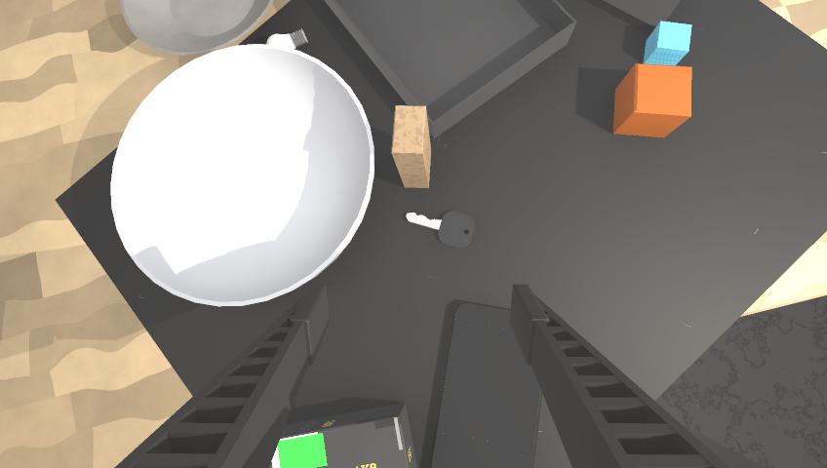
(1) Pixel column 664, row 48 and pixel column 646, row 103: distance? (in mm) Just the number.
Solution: 61
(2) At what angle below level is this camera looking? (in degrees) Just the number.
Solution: 78
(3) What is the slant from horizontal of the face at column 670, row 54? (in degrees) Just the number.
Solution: 89
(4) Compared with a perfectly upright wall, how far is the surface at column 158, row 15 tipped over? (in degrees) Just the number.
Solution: 60
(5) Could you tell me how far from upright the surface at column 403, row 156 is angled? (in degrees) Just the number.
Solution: 2
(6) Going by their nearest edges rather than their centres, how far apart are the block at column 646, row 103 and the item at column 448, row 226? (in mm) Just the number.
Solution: 130
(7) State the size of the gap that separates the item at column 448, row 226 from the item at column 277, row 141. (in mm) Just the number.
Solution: 39
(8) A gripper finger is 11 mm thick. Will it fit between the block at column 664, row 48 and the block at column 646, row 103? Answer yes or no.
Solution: Yes
